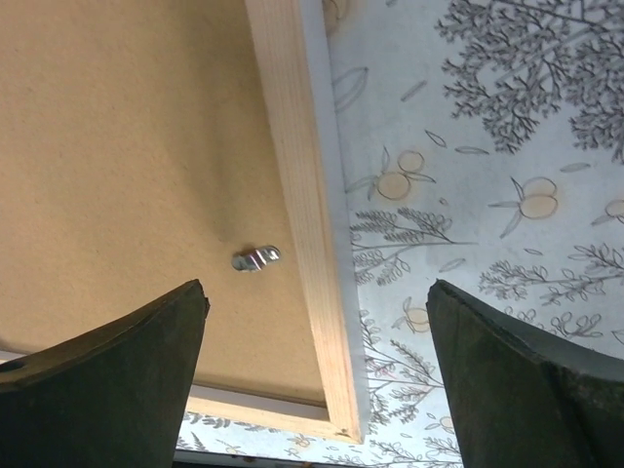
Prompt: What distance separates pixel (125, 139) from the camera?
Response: ~6.4 inches

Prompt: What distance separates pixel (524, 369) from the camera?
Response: ~3.1 inches

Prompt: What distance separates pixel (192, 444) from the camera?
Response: ~11.9 inches

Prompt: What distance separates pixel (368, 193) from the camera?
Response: ~6.0 inches

